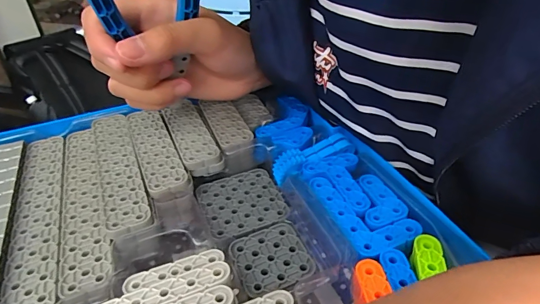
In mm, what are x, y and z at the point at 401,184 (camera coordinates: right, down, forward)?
(78, 19, 230)

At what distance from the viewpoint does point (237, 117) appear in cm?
29.9

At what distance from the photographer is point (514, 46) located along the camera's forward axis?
0.13 m

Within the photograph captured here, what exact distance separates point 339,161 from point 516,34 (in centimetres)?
13.7

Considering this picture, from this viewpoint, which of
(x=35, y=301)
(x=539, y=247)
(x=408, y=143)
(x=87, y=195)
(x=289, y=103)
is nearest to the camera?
(x=539, y=247)

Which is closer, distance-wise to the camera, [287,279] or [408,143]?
[287,279]

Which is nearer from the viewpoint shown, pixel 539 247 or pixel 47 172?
pixel 539 247

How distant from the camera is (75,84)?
1.38m

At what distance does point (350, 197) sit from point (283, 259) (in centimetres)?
5.2

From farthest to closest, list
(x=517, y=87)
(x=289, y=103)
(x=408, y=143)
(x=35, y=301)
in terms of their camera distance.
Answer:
1. (x=289, y=103)
2. (x=408, y=143)
3. (x=35, y=301)
4. (x=517, y=87)

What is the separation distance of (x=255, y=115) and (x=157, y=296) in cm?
16.9

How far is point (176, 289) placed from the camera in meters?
0.18

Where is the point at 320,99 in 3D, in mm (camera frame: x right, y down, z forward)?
(36, -37, 270)

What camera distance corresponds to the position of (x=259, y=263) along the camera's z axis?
20.7cm

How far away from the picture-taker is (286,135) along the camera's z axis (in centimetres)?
27.7

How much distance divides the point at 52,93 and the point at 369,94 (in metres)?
1.44

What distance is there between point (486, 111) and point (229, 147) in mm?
166

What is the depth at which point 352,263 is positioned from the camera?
0.633 ft

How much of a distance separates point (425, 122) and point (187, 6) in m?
0.15

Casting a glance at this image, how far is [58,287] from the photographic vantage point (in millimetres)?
193

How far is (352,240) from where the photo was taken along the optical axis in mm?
201

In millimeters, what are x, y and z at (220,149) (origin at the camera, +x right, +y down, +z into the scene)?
(-34, -2, 267)

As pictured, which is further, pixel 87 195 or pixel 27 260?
pixel 87 195
